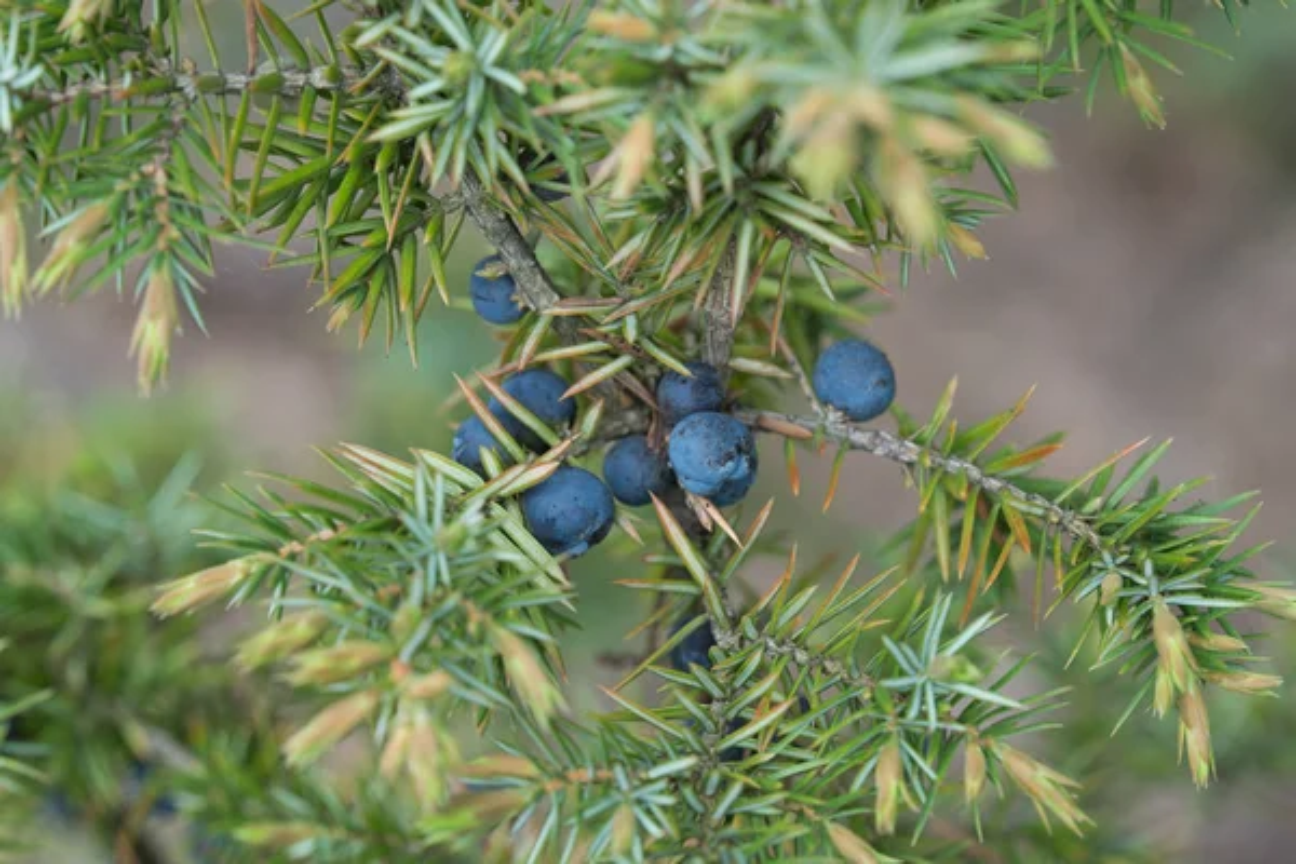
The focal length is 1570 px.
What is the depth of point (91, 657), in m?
0.185
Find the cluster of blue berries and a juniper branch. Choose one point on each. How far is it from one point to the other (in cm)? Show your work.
Cluster of blue berries: at (640, 459), depth ≈ 13.6 cm
Juniper branch: at (921, 456), depth ≈ 13.8 cm
Gap across the image ≈ 2.5 cm
Depth gap = 13.8 - 13.6 = 0.2 cm
Distance = sqrt(gap across the image^2 + depth gap^2) = sqrt(2.5^2 + 0.2^2) = 2.5 cm
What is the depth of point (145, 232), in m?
0.121
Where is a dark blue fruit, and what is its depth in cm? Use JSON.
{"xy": [569, 510], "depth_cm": 12.7}
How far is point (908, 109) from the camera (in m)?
0.098
